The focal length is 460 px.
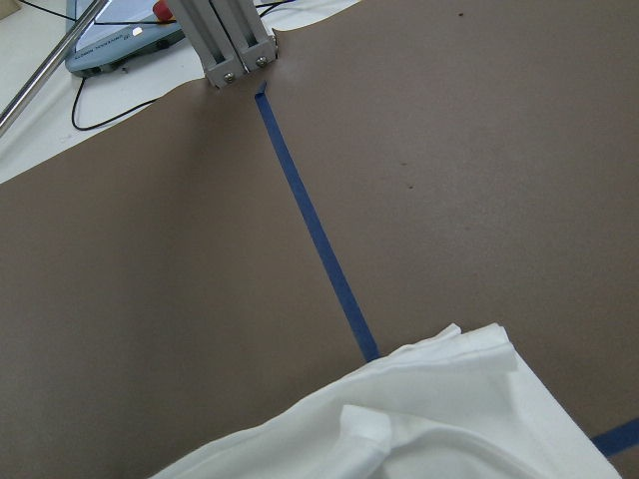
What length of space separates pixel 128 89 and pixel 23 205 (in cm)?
28.4

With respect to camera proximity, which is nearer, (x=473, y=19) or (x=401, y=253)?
(x=401, y=253)

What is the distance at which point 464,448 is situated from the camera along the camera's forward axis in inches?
9.43

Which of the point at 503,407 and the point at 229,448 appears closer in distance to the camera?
the point at 503,407

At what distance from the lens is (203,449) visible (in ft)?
0.912

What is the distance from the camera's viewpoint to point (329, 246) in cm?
32.3

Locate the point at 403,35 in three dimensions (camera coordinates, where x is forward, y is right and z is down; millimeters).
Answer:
(401, 72, -176)

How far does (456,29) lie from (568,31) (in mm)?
85

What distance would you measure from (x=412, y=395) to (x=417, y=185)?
0.474 ft

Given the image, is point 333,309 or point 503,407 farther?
point 333,309

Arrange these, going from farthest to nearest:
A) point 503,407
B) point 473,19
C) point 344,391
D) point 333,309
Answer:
point 473,19 → point 333,309 → point 344,391 → point 503,407

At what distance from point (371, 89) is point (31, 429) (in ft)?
1.179

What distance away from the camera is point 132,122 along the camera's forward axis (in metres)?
0.450

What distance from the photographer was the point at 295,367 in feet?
0.945

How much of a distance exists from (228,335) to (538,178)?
23.2 centimetres

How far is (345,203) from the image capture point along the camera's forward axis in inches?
13.25

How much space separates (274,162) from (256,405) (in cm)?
18.8

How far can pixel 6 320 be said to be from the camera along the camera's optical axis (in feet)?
1.226

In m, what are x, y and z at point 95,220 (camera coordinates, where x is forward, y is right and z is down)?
(0.400, -0.196, -0.016)

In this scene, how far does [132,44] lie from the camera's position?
65.0cm

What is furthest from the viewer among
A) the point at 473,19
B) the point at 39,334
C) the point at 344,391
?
the point at 473,19

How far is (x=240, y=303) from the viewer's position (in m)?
0.321

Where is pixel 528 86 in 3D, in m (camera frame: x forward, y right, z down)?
(0.340, 0.153, -0.112)
